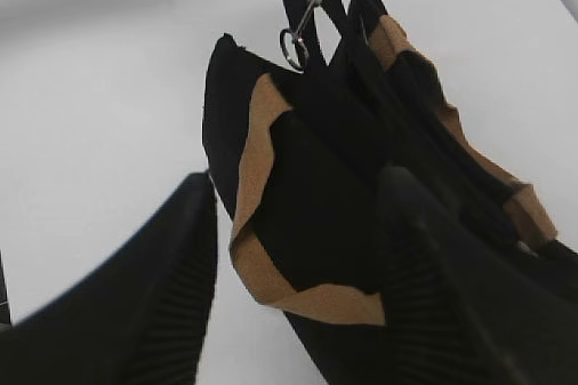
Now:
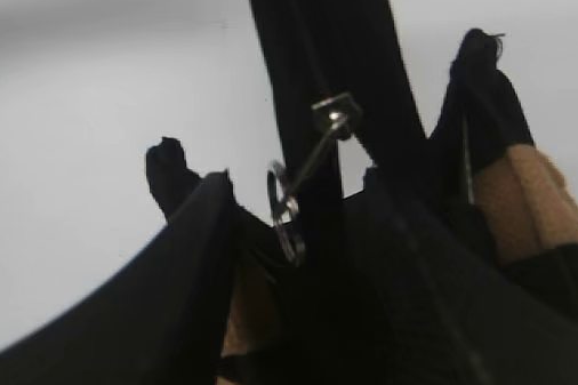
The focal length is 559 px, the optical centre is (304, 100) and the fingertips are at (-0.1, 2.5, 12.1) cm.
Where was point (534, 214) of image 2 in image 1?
[391, 42]
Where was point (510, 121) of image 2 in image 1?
[379, 8]
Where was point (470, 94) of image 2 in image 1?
out of view
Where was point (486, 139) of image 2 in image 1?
[370, 18]
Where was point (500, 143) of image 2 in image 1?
[376, 16]
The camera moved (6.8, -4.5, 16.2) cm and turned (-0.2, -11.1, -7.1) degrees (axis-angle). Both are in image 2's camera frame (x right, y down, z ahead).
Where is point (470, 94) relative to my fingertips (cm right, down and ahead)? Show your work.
In image 1: out of view, so can't triangulate
Depth ≈ 14.8 cm
Right of the camera = (x − centre x) × depth ÷ focal length = (470 − 304) × 14.8 ÷ 559 = 4.4 cm
Down from the camera = (y − centre y) × depth ÷ focal length = (94 − 100) × 14.8 ÷ 559 = -0.2 cm
From the fingertips = (right, down, depth) − fingertips = (4.4, -0.2, 14.8) − (-0.1, 2.5, 12.1) = (4.5, -2.7, 2.7) cm
Between the fingers? no
